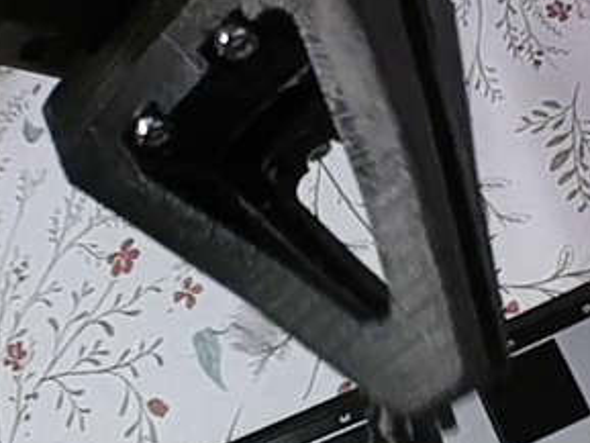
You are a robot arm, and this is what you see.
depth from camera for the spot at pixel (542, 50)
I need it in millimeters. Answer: 317 millimeters
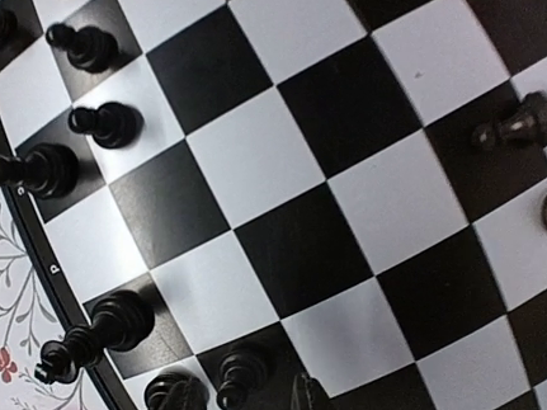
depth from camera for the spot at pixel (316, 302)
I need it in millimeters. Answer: 128 millimeters
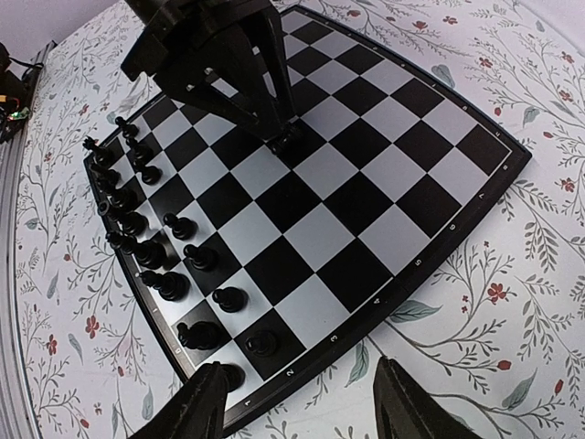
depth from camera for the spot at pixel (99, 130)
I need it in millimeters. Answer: 299 millimeters
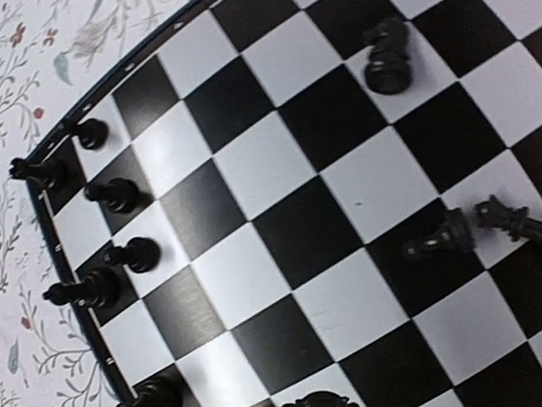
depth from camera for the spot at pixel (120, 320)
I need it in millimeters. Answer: 176 millimeters
